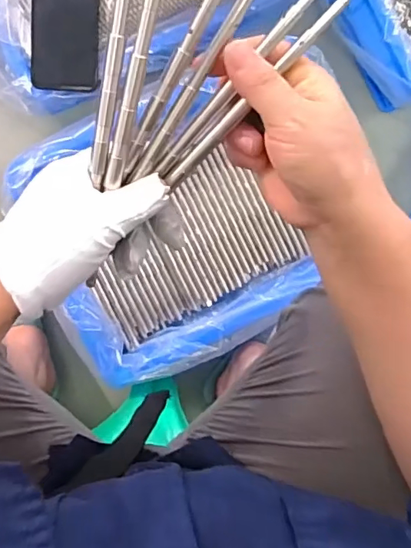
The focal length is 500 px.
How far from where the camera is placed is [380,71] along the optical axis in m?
0.698

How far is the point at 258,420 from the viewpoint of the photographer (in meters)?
0.430

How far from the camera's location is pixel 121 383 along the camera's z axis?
616mm

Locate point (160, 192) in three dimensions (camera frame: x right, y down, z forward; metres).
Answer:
(-0.026, -0.047, 0.279)

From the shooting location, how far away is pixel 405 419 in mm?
317

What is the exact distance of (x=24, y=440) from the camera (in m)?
0.400

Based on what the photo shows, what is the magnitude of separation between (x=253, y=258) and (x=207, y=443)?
332mm

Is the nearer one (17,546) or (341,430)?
(17,546)

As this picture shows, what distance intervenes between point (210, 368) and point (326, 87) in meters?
0.534

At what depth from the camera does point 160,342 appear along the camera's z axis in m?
0.632

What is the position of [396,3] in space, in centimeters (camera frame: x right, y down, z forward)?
(28.2, -40.5, 73.7)

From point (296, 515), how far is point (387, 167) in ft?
2.080

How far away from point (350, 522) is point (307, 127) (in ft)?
0.648

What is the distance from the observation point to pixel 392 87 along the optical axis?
2.275 feet

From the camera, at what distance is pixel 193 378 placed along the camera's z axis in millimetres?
735

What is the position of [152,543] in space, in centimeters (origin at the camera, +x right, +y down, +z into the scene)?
(-2.6, 12.5, 24.3)

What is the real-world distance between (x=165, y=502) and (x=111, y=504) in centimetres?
2.9

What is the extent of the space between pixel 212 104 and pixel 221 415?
29.7cm

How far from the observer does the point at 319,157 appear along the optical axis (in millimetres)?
246
